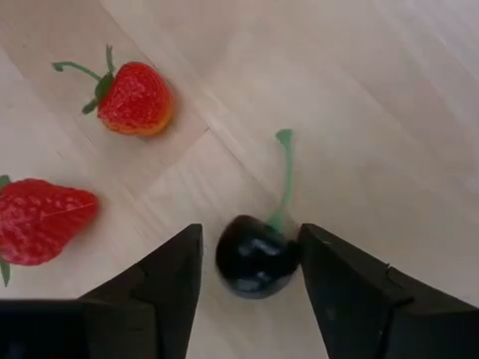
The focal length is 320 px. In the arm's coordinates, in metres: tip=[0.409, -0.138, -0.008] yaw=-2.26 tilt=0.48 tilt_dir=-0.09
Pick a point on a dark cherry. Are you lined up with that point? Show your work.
Dark cherry: pixel (256, 254)
Spot straight below the gripper: (255, 238)
Offset right in the image ≈ 0.004 m
Offset up in the image ≈ -0.003 m
Image right, in the arm's axes = (cos(yaw), sin(yaw)) = (cos(-2.26), sin(-2.26)) = (-0.636, -0.772)
Image up, in the arm's axes = (-sin(yaw), cos(yaw)) = (0.772, -0.636)
Move = offset right × image right + offset up × image up = 0.004 × (-0.636, -0.772) + (-0.003) × (0.772, -0.636) = (-0.005, -0.001) m
New position = tip + move = (0.409, -0.138) + (-0.005, -0.001) = (0.404, -0.139) m
Length of the move = √((-0.005)² + (-0.001)²) = 0.005 m
Lined up (within 0.02 m)? 0.005 < 0.02, so yes
